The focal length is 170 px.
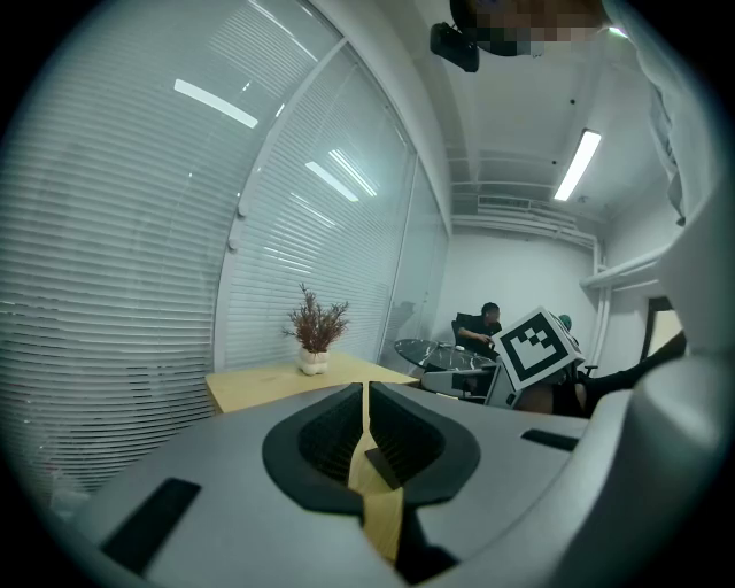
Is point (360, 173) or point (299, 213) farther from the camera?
point (360, 173)

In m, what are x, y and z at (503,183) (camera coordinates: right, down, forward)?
(2.110, -1.732, 1.992)

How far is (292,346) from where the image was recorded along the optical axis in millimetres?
645

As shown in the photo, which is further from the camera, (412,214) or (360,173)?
(412,214)

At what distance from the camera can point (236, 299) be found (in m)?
0.448

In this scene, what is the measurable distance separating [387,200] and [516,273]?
9.897 feet

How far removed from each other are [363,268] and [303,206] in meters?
0.475

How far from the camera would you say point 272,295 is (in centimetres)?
55.0

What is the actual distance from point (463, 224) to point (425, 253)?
181.0 centimetres

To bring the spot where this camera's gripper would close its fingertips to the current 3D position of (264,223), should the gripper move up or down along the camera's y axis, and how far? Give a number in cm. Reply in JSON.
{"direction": "up", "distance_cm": 28.1}

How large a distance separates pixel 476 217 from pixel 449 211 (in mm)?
510

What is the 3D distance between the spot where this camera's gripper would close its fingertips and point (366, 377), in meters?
0.555

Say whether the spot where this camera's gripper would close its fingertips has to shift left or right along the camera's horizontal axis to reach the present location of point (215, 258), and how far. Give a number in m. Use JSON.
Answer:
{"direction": "left", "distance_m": 0.430}

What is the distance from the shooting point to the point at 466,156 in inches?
82.33

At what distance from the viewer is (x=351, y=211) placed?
0.811 m

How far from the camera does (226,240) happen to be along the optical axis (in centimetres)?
39.9

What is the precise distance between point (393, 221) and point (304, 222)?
0.753 m

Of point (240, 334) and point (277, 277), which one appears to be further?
point (277, 277)

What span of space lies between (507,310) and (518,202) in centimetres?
191.5

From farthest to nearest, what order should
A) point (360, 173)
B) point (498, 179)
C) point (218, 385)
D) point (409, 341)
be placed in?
point (498, 179) → point (409, 341) → point (360, 173) → point (218, 385)

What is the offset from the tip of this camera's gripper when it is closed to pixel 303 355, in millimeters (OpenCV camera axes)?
(-215, 146, 420)

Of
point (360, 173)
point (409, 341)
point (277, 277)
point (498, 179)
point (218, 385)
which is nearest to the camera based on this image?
point (218, 385)

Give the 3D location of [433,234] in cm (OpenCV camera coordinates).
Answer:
(87.3, -79.0, 213.3)

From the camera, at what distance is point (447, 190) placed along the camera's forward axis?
2402mm

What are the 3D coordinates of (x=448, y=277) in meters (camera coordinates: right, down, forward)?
(1.549, -0.331, 3.117)

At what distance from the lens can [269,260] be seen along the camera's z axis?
52.0 centimetres

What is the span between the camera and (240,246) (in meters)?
0.434
